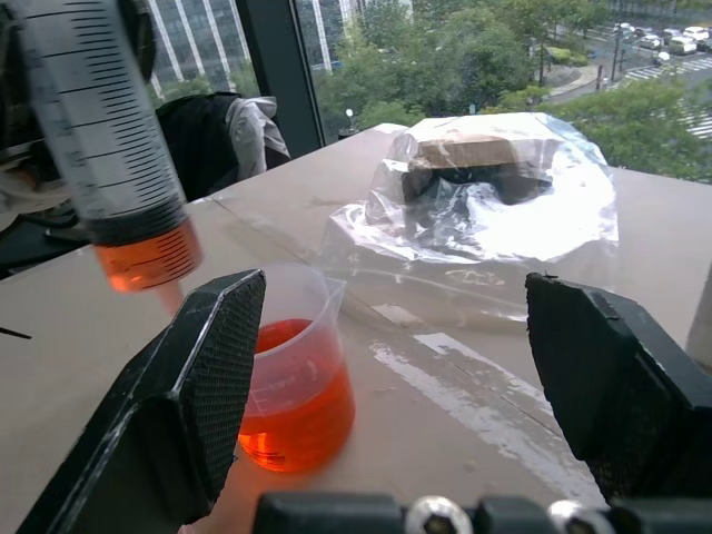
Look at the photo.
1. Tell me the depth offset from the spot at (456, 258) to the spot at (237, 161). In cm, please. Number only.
56.7
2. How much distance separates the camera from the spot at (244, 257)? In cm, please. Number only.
50.9
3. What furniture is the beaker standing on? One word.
Table
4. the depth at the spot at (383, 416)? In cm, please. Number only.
29.0
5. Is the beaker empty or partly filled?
The beaker is partly filled with a red-orange liquid.
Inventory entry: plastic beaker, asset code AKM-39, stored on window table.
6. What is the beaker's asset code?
The beaker's asset code is AKM-39.
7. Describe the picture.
Black gripper jaws frame a plastic beaker of red-orange liquid on a table, with a large syringe at the left, a clear plastic bag behind, and trees and a street outside the window.
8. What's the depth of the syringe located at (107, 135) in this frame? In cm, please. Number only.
18.8
